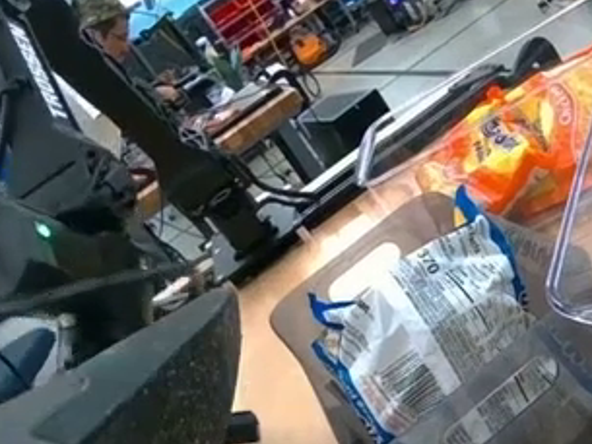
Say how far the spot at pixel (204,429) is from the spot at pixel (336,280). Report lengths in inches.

My estimate is 14.0 in.

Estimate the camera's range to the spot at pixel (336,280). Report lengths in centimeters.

Depth: 44.1 cm.

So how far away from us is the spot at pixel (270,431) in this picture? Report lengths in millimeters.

That's 485 mm.

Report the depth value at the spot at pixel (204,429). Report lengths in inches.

That's 3.5 in.

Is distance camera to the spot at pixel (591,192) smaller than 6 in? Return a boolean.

false

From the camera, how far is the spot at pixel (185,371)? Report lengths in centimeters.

8.2 cm from the camera.

